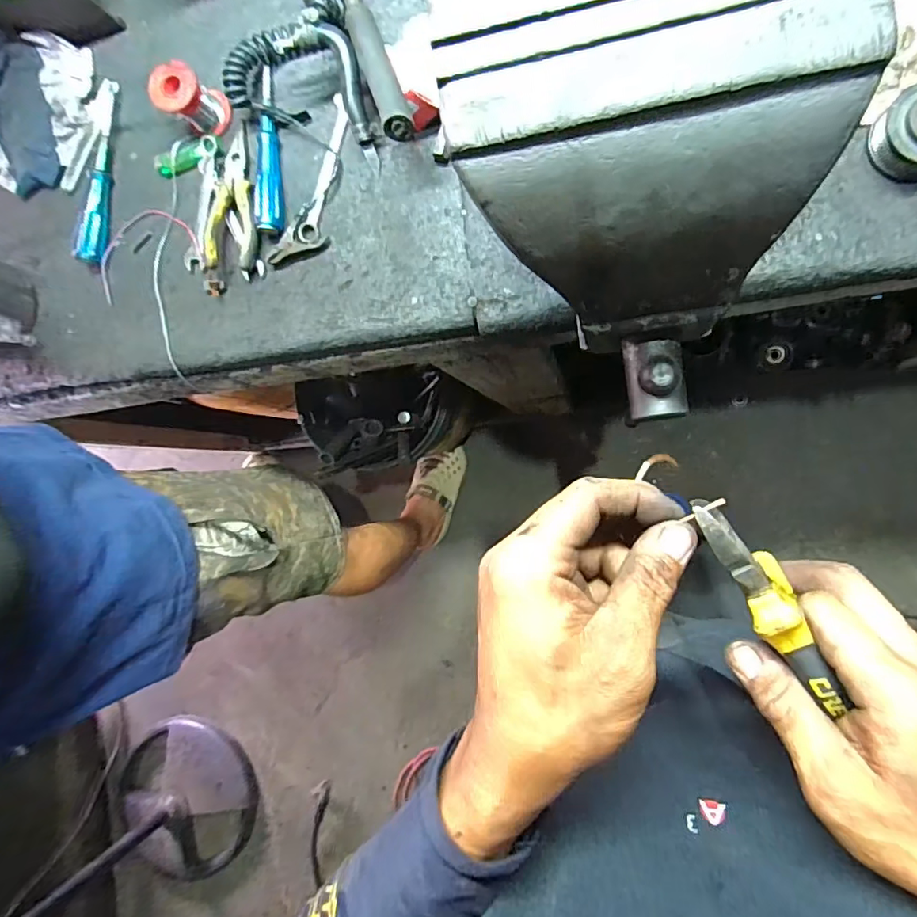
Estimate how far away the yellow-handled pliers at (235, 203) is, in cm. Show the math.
Edges: (239, 125), (213, 266)
Real size parallel to the image plane ≈ 15.3 cm
Size in the image = √((239 - 213)² + (266 - 125)²) = 143 px
Focal length ≈ 520 px
Depth = focal length × real size / size in the image = 520 × 15.3 / 143 = 55.6 cm
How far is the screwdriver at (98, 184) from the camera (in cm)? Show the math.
Edges: (111, 81), (88, 266)
Real size parallel to the image plane ≈ 21.2 cm
Size in the image = √((111 - 88)² + (266 - 81)²) = 186 px
Depth = focal length × real size / size in the image = 520 × 21.2 / 186 = 59.3 cm
